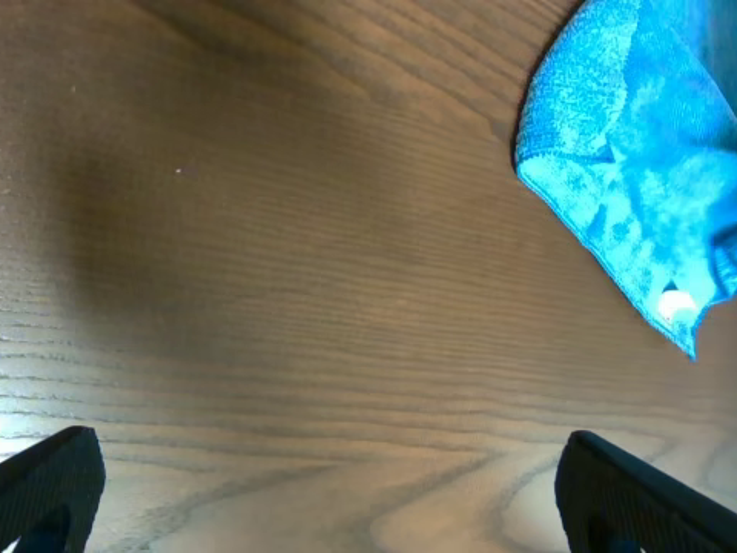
1. distance left right from fingers to the cloth seen at (636, 158)?
Right by 209 millimeters.
2. Would the hand remain short of the cloth seen at (636, 158) following a 110 millimeters forward move along its axis?
Yep.
